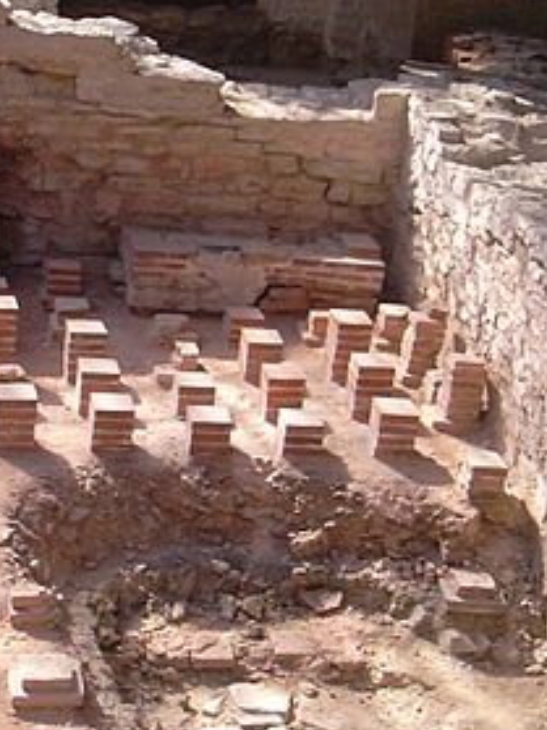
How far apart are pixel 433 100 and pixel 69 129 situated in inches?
85.4

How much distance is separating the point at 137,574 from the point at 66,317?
7.43 ft

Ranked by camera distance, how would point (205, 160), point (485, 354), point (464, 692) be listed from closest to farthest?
point (464, 692)
point (485, 354)
point (205, 160)

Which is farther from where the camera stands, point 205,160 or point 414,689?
point 205,160

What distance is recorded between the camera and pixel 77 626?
6.99m

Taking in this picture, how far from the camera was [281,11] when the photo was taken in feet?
54.0

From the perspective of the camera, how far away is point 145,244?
33.4ft

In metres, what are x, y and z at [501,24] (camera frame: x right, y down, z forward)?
(2.49, -3.73, 19.87)

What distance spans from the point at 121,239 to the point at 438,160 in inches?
78.7

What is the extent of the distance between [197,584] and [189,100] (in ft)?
11.7

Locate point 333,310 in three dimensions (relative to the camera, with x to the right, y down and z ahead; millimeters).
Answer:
(335, -307, 10072)

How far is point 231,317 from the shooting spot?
9.84 m

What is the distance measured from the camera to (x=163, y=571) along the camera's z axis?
25.8 ft

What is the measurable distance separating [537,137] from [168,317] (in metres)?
2.48

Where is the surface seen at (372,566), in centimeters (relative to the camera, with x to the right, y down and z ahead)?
(45, 91, 813)

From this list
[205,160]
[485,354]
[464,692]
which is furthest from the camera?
[205,160]

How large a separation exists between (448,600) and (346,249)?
10.2ft

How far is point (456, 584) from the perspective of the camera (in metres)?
7.95

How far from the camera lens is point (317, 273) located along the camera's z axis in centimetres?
1028

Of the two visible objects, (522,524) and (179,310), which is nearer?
(522,524)

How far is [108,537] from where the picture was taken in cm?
782

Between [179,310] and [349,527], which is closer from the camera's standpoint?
[349,527]

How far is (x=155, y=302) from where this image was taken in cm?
1010
